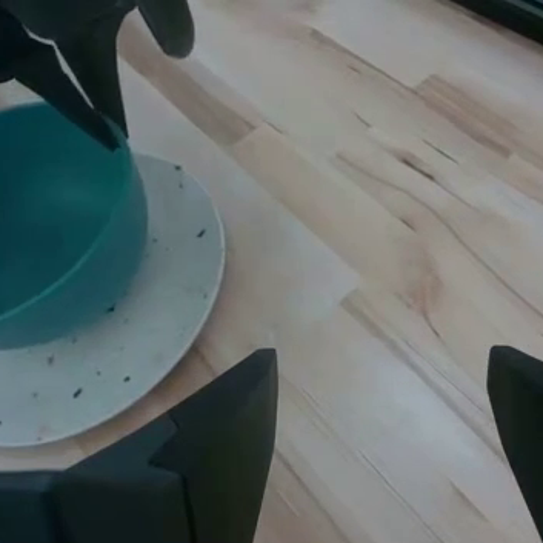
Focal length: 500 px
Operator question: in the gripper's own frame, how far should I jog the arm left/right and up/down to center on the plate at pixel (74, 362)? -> 16.1 cm to the left, 8.8 cm down
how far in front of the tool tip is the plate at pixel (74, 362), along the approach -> 15.4 cm
